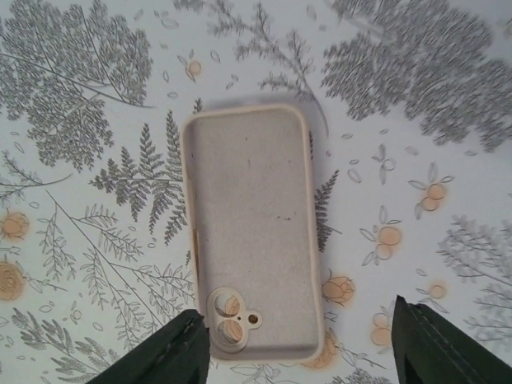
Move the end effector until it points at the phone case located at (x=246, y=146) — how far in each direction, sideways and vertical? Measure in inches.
left 1.5, then up 0.4
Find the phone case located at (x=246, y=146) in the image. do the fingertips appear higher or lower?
lower
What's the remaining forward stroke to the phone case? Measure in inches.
5.3
